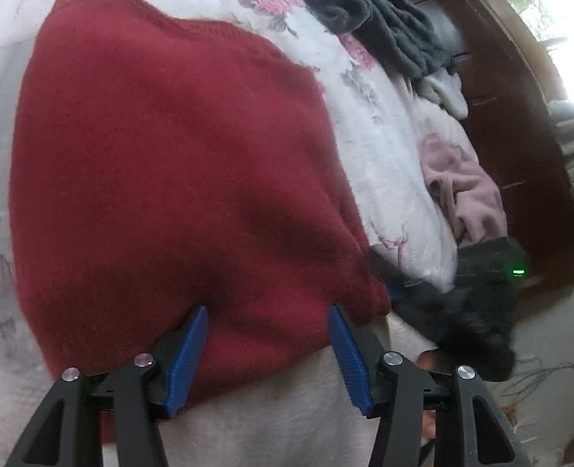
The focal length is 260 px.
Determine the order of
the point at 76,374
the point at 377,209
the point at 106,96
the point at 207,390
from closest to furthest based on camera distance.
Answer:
the point at 76,374
the point at 106,96
the point at 207,390
the point at 377,209

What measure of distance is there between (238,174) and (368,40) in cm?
57.3

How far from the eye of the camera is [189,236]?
0.405 ft

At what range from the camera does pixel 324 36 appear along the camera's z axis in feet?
1.13

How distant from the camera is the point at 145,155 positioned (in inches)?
4.54

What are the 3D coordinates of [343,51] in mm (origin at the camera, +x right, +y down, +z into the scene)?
(104, -315, 372)

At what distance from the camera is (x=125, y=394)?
54 millimetres

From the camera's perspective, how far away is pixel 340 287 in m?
0.17

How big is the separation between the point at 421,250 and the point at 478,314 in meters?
0.25

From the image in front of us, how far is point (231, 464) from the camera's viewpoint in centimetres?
12.6

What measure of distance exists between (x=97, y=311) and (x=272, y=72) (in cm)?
20.9

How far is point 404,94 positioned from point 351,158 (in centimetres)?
42.0

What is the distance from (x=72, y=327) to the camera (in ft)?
0.28

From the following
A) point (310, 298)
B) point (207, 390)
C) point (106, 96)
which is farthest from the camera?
point (310, 298)

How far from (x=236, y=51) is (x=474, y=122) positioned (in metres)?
0.96

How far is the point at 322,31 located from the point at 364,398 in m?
0.48

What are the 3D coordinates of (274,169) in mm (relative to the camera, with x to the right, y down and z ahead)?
(-7, -38, 154)

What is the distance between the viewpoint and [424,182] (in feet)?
1.59

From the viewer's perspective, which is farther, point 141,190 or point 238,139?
point 238,139

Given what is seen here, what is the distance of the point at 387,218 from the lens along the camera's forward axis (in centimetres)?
31.6

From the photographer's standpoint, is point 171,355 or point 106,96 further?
point 106,96

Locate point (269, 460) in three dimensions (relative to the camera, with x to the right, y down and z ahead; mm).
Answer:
(-10, 172, 145)

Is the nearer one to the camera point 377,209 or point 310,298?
point 310,298
